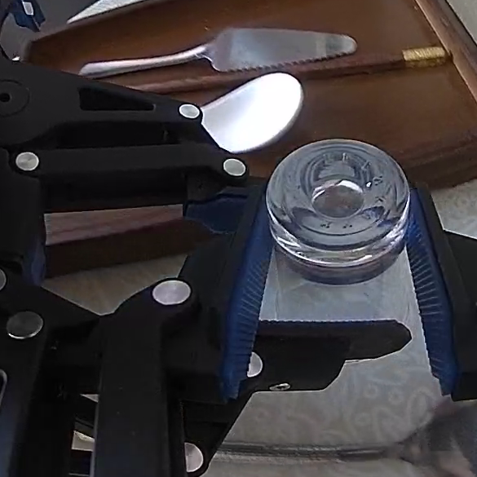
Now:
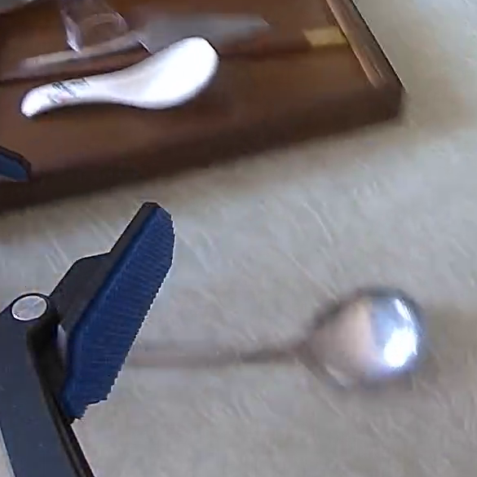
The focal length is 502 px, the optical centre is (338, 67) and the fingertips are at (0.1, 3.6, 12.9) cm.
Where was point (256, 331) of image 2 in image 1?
[357, 428]
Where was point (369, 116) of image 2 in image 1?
out of view
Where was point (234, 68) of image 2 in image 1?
[322, 96]
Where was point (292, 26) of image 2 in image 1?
[387, 45]
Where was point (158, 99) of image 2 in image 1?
[236, 138]
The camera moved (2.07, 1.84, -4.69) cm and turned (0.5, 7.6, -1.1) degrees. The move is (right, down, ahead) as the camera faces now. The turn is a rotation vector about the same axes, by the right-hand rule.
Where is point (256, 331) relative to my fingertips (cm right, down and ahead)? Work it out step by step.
In image 1: (357, 428)
Lens distortion: too large to triangulate
Estimated depth ≈ 19.7 cm
Right of the camera ≈ -3.6 cm
Down from the camera ≈ 11.6 cm
From the fingertips = (right, down, depth) - fingertips = (-3.6, 11.6, 19.7) - (0.1, 3.6, 12.9) = (-3.7, 8.0, 6.8) cm
Between the fingers? no
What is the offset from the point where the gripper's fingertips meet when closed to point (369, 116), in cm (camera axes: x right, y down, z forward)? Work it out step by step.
In image 1: out of view, so can't triangulate
Estimated depth ≈ 26.9 cm
Right of the camera = (x - centre x) · depth / focal length = (369 - 338) · 26.9 / 502 = 1.7 cm
Down from the camera = (y - centre y) · depth / focal length = (116 - 67) · 26.9 / 502 = 2.6 cm
From the fingertips = (right, down, depth) - fingertips = (1.7, 2.6, 26.9) - (0.1, 3.6, 12.9) = (1.6, -1.0, 14.0) cm
Between the fingers? no
